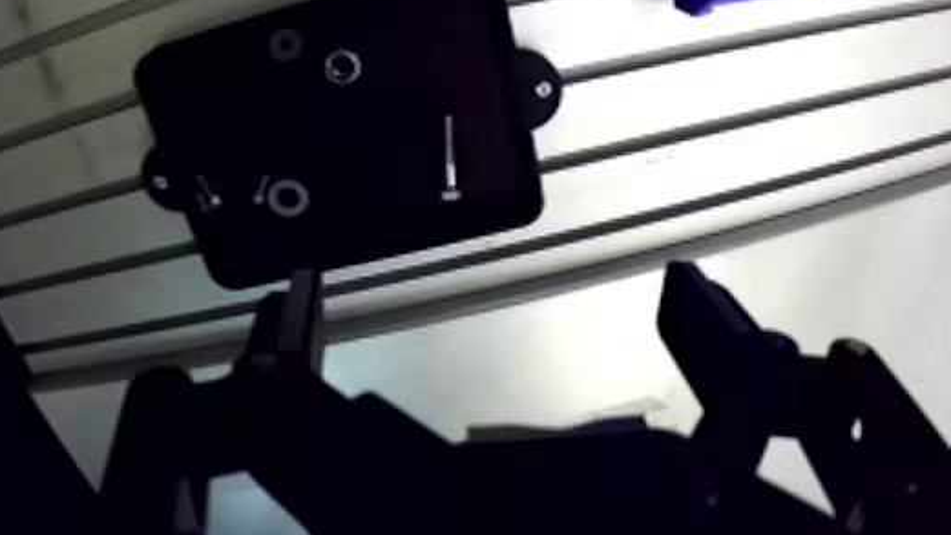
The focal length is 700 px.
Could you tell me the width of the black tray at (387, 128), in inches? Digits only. 5.9
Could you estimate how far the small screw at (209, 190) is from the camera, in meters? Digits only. 0.395
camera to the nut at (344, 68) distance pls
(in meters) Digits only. 0.365
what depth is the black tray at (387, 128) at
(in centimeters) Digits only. 38.1
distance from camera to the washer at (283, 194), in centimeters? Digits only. 39.9
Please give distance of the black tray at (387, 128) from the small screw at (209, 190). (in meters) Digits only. 0.108
